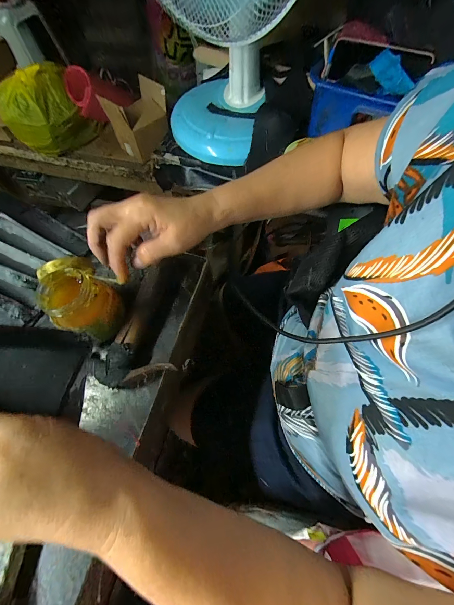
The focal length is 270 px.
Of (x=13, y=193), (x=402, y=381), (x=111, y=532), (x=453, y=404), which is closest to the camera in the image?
(x=111, y=532)

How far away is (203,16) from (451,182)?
1.813 ft

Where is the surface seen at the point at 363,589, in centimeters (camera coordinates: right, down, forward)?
(9.5, 19.9, 18.6)

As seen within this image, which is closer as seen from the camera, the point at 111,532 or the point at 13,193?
the point at 111,532

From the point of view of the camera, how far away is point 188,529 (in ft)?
0.495

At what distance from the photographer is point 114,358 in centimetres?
29.9

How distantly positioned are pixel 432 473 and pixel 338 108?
22.42 inches

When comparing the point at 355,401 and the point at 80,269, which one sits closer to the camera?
the point at 355,401

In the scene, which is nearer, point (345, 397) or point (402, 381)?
point (402, 381)

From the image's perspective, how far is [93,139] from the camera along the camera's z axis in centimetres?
91.4

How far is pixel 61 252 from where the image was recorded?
378 millimetres

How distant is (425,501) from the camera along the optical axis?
0.524 feet

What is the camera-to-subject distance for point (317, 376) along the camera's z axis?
0.956 feet

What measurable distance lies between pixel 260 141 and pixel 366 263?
440 mm

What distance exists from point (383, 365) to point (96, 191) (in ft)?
4.032

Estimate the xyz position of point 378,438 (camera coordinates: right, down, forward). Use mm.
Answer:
(114, 103, 203)

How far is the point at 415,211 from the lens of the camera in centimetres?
20.4

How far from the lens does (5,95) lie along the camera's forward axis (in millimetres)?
734

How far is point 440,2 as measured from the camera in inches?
17.69

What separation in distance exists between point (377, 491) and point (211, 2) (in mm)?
680

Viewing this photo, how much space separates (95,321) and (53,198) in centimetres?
122.1

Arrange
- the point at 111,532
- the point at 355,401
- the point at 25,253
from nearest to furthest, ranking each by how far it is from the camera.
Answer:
the point at 111,532
the point at 355,401
the point at 25,253

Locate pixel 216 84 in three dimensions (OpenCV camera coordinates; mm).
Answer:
(-26, -538, 661)
